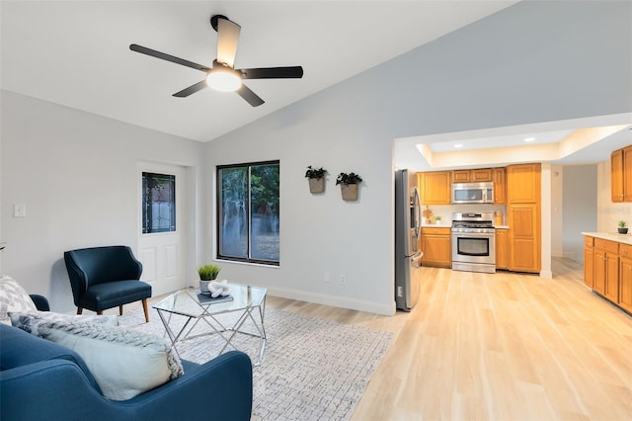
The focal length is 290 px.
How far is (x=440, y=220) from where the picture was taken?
6875 millimetres

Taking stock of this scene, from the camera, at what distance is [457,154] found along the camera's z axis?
233 inches

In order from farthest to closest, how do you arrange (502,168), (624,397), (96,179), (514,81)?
(502,168)
(96,179)
(514,81)
(624,397)

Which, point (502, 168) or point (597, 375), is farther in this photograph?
point (502, 168)

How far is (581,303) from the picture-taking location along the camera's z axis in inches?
152

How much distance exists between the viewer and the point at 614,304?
3754 mm

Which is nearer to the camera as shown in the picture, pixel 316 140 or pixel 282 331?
pixel 282 331

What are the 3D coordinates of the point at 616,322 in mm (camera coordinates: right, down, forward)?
(3384, 1261, 3230)

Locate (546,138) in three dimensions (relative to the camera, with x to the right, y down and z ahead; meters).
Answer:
(3.83, -1.19, 4.77)

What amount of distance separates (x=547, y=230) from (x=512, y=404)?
15.4 feet

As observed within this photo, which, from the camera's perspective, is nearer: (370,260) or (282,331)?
(282,331)

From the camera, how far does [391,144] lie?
11.5ft

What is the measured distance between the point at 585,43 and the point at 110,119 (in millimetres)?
5157

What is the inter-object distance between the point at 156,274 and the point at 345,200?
121 inches

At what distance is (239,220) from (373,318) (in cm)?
269

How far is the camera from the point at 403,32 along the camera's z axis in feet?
9.96

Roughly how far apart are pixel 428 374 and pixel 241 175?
3838 mm

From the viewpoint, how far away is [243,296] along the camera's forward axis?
8.65 feet

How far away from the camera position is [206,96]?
3.56 metres

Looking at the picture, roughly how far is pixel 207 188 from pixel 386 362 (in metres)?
3.86

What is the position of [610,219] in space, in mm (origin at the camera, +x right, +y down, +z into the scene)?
(4975, 158, 4844)

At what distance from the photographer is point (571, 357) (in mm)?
2510

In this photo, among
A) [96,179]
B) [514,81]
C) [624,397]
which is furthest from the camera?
[96,179]
